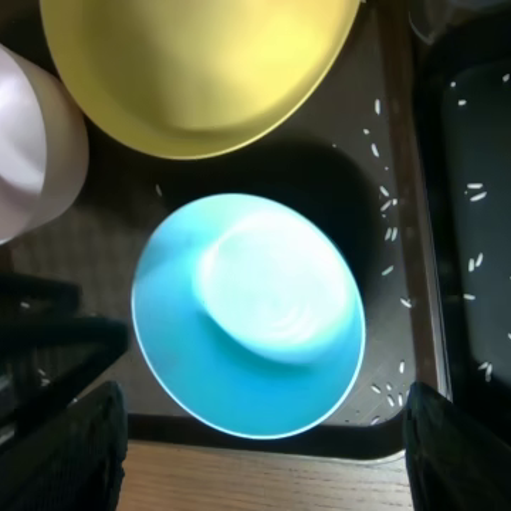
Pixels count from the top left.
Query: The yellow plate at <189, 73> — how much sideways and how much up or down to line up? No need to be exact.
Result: left: 4 cm, up: 6 cm
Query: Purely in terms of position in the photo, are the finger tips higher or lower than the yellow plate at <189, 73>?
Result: lower
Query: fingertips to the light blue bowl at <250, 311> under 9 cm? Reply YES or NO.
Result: NO
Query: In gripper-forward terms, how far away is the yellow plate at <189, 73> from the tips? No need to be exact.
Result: ~20 cm
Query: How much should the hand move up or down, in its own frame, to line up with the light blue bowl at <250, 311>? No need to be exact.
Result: down: 7 cm
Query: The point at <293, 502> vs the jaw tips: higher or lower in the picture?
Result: lower
